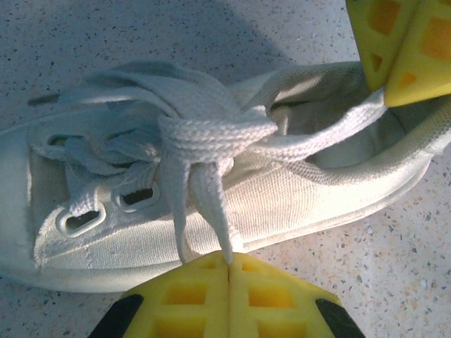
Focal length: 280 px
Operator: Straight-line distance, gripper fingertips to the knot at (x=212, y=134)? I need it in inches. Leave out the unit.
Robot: 1.9
